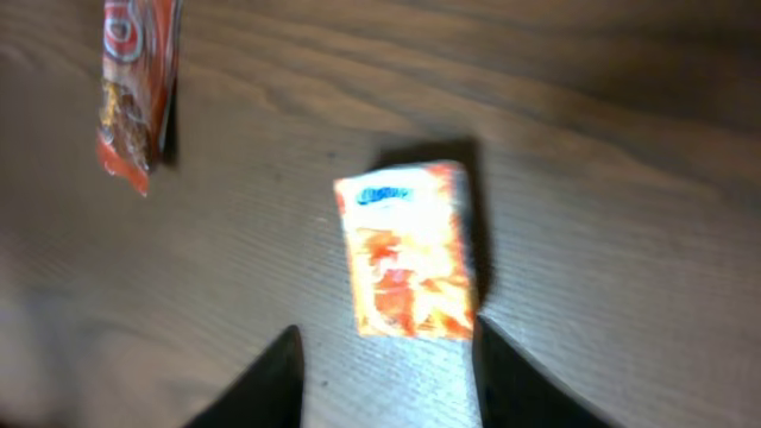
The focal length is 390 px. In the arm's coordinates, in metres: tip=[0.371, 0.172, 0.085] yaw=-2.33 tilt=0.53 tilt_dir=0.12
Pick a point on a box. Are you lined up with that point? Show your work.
Box: at (408, 252)
Going straight down, the gripper lands at: (448, 281)
Offset right in the image ≈ -0.017 m
Offset up in the image ≈ 0.011 m
Image right, in the arm's axes = (cos(yaw), sin(yaw)) = (cos(-2.33), sin(-2.33)) = (-0.688, -0.725)
Image up, in the arm's axes = (-sin(yaw), cos(yaw)) = (0.725, -0.688)
Move = offset right * image right + offset up * image up = -0.017 * (-0.688, -0.725) + 0.011 * (0.725, -0.688) = (0.020, 0.005) m
Goal = tip + move = (0.371, 0.172) + (0.020, 0.005) = (0.391, 0.177) m
Distance to move = sqrt(0.020^2 + 0.005^2) = 0.021 m
Lined up (within 0.02 m)? 0.021 >= 0.02, so no
